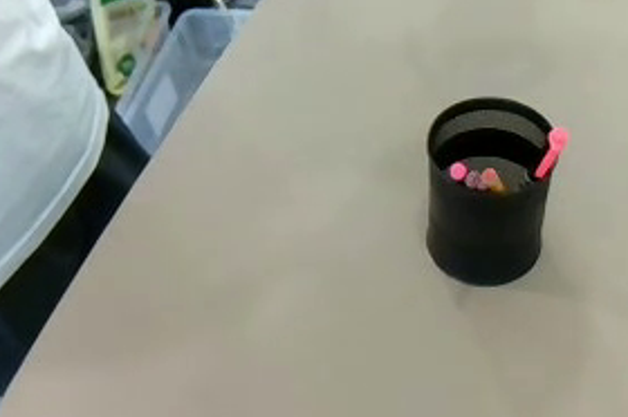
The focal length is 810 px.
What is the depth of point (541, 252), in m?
0.57
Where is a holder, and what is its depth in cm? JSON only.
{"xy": [487, 200], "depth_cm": 48.2}
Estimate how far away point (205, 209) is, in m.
0.61
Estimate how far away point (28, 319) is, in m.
0.82
